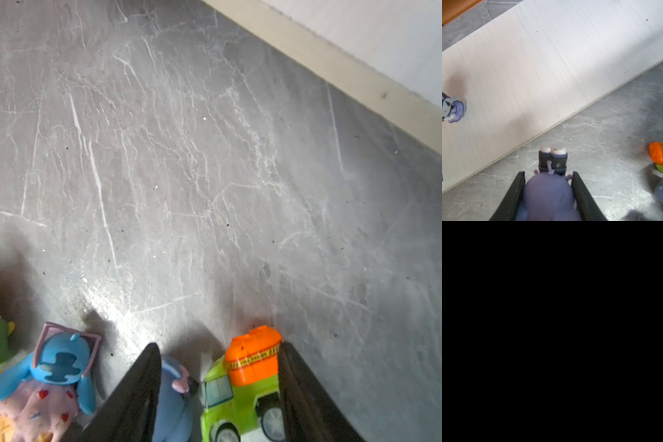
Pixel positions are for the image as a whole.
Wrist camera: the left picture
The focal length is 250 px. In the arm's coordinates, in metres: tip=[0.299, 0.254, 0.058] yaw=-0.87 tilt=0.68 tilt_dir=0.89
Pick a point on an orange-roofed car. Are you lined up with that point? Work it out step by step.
Orange-roofed car: at (250, 367)
Where the gripper would land, going straight down: (228, 327)
Gap right in the image ~ 0.012 m
Gap up in the image ~ -0.010 m
Image right, in the arm's axes = (cos(yaw), sin(yaw)) = (cos(-0.87), sin(-0.87)) = (0.645, -0.764)
Image up, in the arm's axes = (-sin(yaw), cos(yaw)) = (0.764, 0.645)
Move = gap right * image right + gap up * image up = 0.012 * (0.645, -0.764) + (-0.010) * (0.764, 0.645) = (0.000, -0.016) m
Goal = tip + move = (0.299, 0.254) + (0.000, -0.016) = (0.299, 0.238) m
Distance to move = sqrt(0.000**2 + (-0.016)**2) = 0.016 m
Lined up (within 0.02 m)? 0.016 < 0.02, so yes
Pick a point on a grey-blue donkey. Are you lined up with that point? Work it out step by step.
Grey-blue donkey: at (174, 398)
Where the gripper would land, going straight down: (228, 327)
Gap right in the image ~ -0.022 m
Gap up in the image ~ -0.023 m
Image right, in the arm's axes = (cos(yaw), sin(yaw)) = (cos(-0.87), sin(-0.87)) = (0.645, -0.764)
Image up, in the arm's axes = (-sin(yaw), cos(yaw)) = (0.764, 0.645)
Move = gap right * image right + gap up * image up = -0.022 * (0.645, -0.764) + (-0.023) * (0.764, 0.645) = (-0.032, 0.002) m
Goal = tip + move = (0.299, 0.254) + (-0.032, 0.002) = (0.267, 0.256) m
Distance to move = sqrt((-0.032)**2 + 0.002**2) = 0.032 m
Lined up (within 0.02 m)? 0.032 >= 0.02, so no
